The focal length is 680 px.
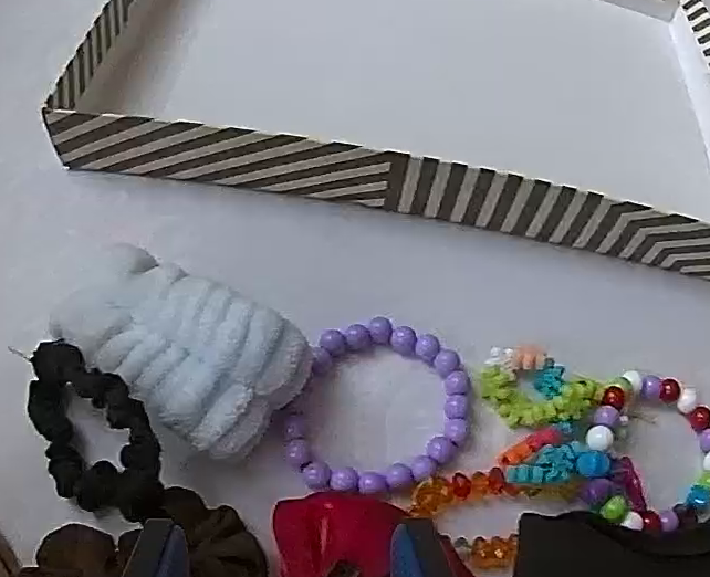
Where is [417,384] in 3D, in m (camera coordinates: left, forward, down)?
(-0.023, 0.242, 0.034)

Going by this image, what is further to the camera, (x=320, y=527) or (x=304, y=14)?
(x=304, y=14)

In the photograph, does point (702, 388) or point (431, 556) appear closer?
point (431, 556)

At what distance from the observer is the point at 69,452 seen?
20.6cm

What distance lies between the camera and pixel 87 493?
19.7 cm

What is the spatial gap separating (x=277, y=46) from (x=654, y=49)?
0.765 ft

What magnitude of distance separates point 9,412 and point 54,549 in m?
0.063

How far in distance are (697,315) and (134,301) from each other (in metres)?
0.230

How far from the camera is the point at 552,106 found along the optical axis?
0.334 m

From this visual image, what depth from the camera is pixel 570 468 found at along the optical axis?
213 millimetres

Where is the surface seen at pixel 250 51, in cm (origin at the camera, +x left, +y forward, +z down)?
(5.2, 33.5, -12.4)

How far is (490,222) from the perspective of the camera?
0.914 feet

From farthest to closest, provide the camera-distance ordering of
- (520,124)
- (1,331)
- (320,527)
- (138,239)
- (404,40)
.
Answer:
(404,40), (520,124), (138,239), (1,331), (320,527)

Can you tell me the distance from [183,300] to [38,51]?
0.712ft

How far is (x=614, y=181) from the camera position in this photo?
310 millimetres

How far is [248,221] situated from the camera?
27.4cm

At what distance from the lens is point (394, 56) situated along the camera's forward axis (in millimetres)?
342

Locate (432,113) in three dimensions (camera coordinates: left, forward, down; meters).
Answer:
(-0.038, 0.320, -0.085)

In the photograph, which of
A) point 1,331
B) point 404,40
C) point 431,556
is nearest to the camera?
point 431,556

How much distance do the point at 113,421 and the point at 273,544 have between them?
66 millimetres

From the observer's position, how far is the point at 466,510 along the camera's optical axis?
0.713 ft

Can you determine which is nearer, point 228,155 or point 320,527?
point 320,527

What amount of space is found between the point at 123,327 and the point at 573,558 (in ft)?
0.514
